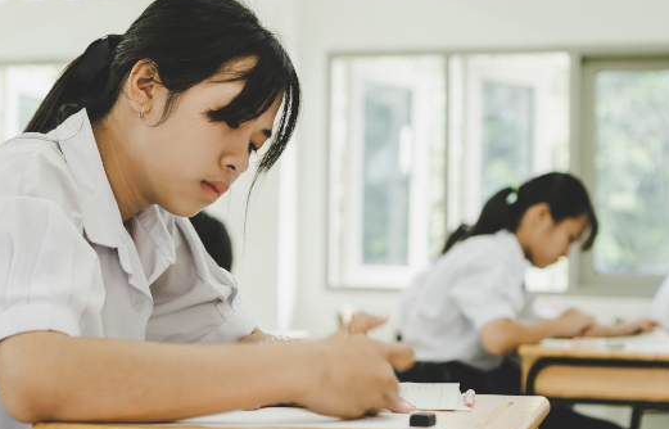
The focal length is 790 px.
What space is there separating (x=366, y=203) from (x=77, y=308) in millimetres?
4004

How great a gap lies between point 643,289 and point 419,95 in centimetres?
168

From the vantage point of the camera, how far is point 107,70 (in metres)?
1.08

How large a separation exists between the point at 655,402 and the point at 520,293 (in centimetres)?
50

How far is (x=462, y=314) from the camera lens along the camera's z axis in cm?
254

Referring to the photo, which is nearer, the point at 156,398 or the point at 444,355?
the point at 156,398

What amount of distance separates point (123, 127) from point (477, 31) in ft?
12.4

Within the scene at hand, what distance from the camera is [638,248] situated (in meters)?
4.56

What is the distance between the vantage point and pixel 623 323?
10.2 feet

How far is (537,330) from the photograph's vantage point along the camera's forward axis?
8.05 feet

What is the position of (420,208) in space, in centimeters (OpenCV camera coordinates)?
(51, -3, 470)

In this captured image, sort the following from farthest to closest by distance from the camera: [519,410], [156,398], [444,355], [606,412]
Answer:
[606,412] > [444,355] > [519,410] > [156,398]

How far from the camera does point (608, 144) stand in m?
4.60

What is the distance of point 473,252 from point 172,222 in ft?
4.62

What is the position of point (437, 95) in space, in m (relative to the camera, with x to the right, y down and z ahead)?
(0.60, -0.70, 4.68)

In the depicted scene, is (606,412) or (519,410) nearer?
(519,410)

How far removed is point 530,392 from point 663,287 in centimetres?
187

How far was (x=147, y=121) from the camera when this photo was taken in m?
1.01

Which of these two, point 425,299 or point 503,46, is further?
point 503,46

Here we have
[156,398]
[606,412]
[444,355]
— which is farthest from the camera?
[606,412]

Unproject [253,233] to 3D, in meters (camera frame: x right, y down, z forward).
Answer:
(-0.44, 0.10, 4.28)

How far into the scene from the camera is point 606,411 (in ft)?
13.5

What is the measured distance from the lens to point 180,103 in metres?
0.98
